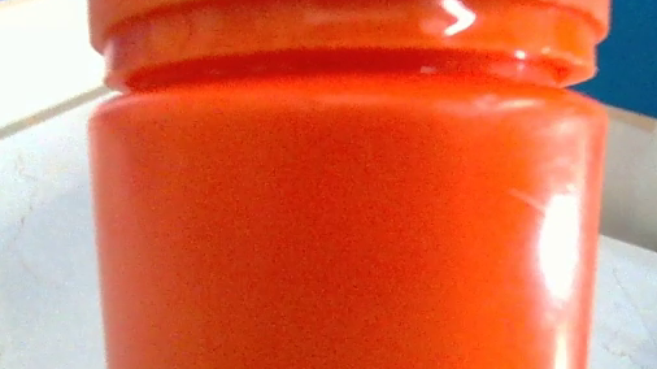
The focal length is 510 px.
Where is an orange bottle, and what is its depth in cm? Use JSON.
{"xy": [347, 159], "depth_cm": 4.4}
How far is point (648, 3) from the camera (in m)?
0.509
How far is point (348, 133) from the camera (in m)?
0.044
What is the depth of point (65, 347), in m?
0.334
